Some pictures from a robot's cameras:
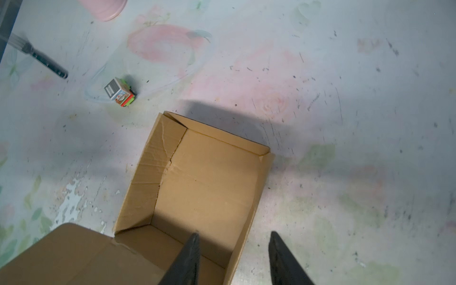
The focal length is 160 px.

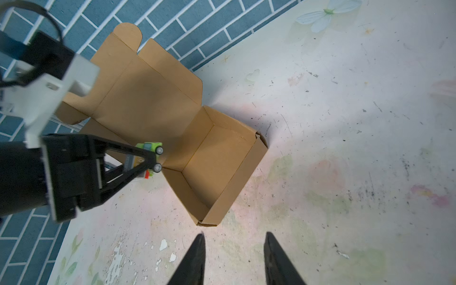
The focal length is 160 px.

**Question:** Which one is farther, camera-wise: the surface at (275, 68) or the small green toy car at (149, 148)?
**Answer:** It's the surface at (275, 68).

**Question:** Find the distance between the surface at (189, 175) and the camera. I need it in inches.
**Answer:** Approximately 13.9 inches.

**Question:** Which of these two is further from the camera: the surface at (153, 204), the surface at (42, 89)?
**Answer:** I think the surface at (153, 204).

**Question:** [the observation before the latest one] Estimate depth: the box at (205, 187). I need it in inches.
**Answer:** Around 9.4 inches.

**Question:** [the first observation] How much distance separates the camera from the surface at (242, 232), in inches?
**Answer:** Around 8.0 inches.

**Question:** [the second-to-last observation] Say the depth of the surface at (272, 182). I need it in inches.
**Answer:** About 8.8 inches from the camera.

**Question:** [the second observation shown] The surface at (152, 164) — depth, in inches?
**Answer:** I'd estimate 8.5 inches.

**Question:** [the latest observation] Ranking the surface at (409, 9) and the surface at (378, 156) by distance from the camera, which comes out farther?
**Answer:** The surface at (409, 9), by depth.

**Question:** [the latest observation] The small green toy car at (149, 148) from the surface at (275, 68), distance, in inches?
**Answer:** I'd say 11.6 inches.

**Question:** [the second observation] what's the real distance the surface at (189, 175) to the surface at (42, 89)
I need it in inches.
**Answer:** About 9.7 inches.

